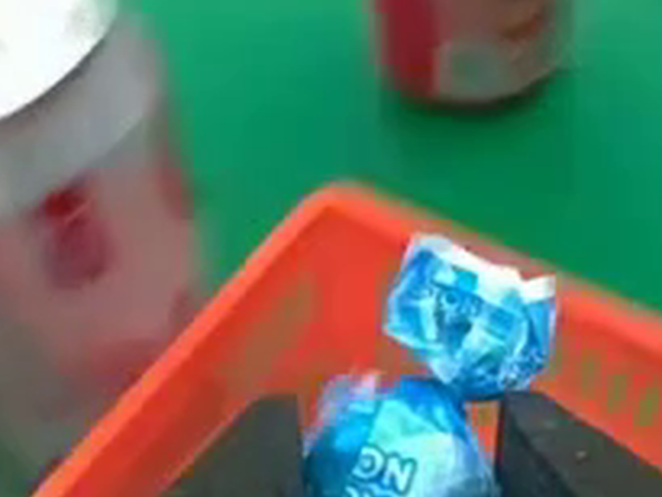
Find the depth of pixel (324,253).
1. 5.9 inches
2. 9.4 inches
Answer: 2
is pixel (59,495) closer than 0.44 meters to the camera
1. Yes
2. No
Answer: 1
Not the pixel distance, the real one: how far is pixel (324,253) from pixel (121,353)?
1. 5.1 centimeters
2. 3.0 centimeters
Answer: 1
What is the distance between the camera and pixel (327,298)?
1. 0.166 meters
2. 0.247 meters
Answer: 2
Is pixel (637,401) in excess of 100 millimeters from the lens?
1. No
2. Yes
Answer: 2
